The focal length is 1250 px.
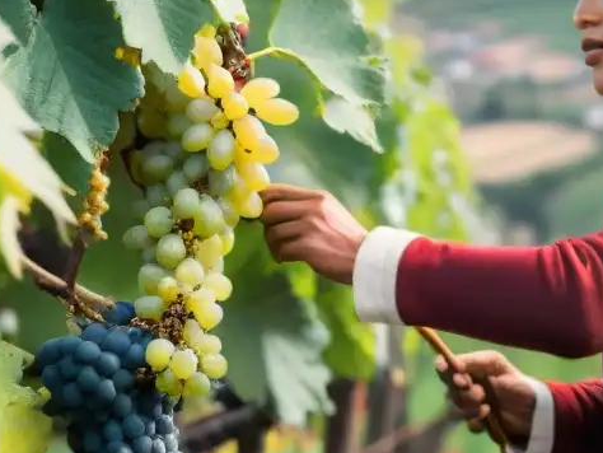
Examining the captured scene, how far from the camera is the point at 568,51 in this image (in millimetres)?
13398

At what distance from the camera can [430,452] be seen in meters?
8.62

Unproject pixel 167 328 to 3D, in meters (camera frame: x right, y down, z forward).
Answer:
(-0.11, 0.08, 1.02)

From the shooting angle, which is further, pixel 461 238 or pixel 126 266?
pixel 461 238

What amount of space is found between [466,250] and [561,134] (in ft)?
40.0

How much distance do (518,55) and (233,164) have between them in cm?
1286

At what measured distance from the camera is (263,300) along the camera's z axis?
1665 millimetres

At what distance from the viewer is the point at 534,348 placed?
1.27 metres

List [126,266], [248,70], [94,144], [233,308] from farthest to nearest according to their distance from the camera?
[233,308]
[126,266]
[248,70]
[94,144]

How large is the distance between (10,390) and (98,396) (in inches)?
2.9

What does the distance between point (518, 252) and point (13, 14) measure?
0.64m

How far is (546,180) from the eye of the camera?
12.8 metres

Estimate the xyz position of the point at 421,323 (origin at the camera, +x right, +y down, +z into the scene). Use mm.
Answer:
(122, 98, 1277)

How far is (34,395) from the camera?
1.01 metres

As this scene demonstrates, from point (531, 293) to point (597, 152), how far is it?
486 inches

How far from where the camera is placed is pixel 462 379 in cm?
159

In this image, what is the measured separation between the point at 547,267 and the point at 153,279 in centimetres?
42

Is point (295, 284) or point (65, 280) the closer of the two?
point (65, 280)

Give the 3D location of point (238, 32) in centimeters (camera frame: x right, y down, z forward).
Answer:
(-6, -18, 118)

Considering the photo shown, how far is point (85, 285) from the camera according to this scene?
1.36m

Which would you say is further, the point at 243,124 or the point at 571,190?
the point at 571,190

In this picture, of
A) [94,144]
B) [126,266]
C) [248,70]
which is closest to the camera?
[94,144]

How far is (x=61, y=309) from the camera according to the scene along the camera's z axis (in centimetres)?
130
